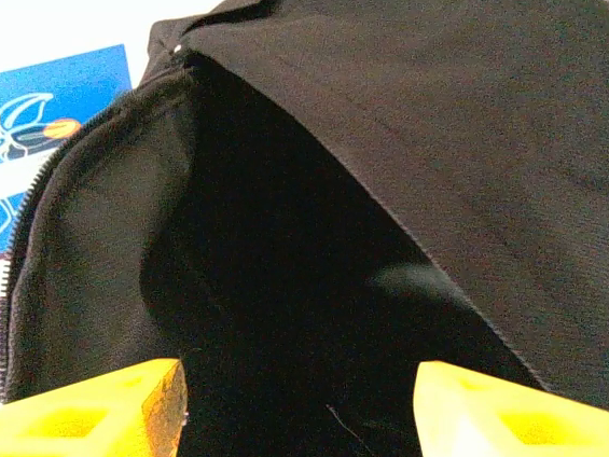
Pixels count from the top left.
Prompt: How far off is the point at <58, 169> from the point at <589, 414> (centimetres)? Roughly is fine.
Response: 13cm

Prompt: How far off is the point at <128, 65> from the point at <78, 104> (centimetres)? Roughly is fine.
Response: 11cm

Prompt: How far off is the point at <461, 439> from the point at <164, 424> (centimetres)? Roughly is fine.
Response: 5cm

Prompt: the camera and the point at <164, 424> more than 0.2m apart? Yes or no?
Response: no

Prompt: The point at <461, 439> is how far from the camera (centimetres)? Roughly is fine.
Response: 7cm

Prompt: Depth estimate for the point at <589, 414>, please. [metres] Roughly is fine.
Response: 0.07m

